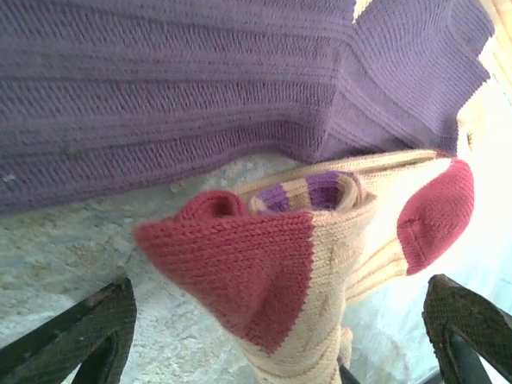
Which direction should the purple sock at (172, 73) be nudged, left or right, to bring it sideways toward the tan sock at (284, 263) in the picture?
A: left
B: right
B
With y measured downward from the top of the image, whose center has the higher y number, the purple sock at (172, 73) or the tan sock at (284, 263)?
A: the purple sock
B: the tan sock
B
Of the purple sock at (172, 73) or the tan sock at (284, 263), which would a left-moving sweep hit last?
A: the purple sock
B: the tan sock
A
